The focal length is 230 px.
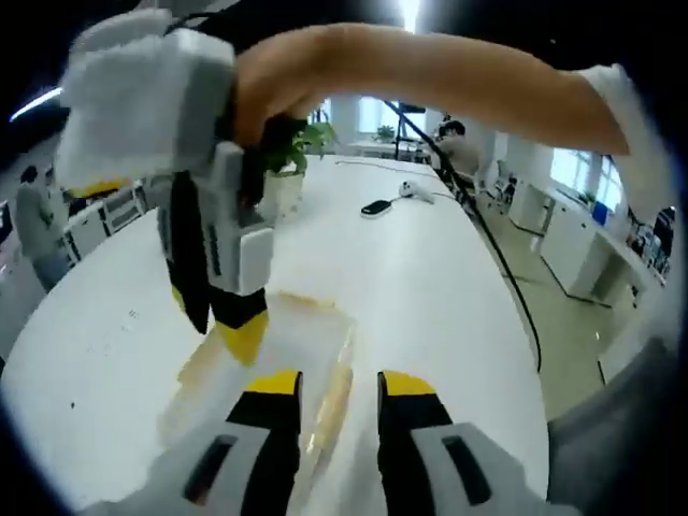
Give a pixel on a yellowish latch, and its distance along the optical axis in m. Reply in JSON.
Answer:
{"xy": [333, 400], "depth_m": 0.189}

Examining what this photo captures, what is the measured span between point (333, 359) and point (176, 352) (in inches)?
7.90

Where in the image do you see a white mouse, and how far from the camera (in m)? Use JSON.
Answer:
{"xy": [415, 194], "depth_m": 0.697}

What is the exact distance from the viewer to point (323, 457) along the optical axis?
0.14m

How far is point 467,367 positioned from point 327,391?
15.8 centimetres

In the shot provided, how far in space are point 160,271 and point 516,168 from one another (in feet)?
13.85

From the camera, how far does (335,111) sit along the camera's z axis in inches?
182.35

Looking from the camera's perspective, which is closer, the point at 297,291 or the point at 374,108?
the point at 297,291

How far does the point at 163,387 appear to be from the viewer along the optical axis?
0.17 m

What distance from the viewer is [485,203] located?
9.966 feet

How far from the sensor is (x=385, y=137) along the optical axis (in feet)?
10.69

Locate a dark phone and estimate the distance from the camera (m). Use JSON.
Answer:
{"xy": [376, 206], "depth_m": 0.583}

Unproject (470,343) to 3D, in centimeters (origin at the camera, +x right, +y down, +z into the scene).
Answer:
(16.1, 9.5, 24.0)

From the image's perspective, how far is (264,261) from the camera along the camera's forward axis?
0.10 m

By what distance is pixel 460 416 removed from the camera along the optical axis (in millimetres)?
165

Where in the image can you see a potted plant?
(296, 151)

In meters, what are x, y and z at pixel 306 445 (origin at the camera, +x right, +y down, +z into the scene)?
(-0.030, 0.156, 0.152)

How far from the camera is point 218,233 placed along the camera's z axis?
87 mm

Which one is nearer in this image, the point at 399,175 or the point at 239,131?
the point at 239,131

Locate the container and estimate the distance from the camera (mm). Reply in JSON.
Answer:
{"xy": [269, 344], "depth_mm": 245}

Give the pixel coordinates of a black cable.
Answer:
[500, 253]

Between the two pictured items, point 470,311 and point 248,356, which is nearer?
point 248,356

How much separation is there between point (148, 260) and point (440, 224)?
72.3 centimetres
